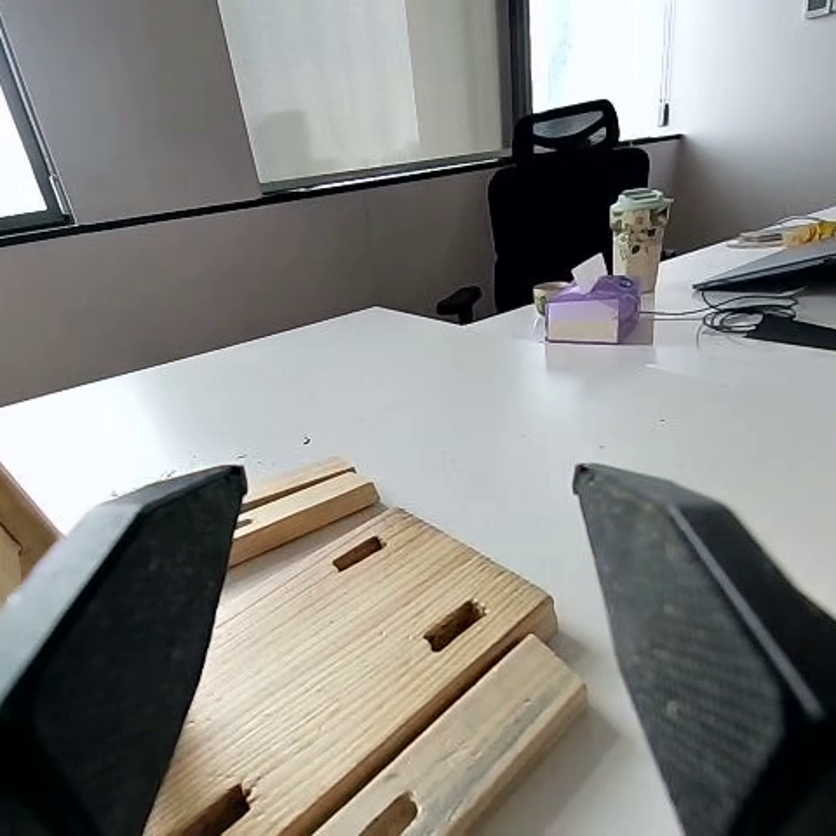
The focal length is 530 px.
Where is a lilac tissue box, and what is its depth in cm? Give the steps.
Location: (600, 314)
Edges: (548, 307), (638, 311)
Apparent size = sqrt((638 - 548)^2 + (311 - 307)^2) = 90 px
Actual size ≈ 12.2 cm
Depth = focal length * actual size / apparent size = 530 * 12.2 / 90 = 71.8 cm
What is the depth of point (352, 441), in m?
0.529
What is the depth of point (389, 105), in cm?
164.4
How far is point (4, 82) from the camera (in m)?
1.099
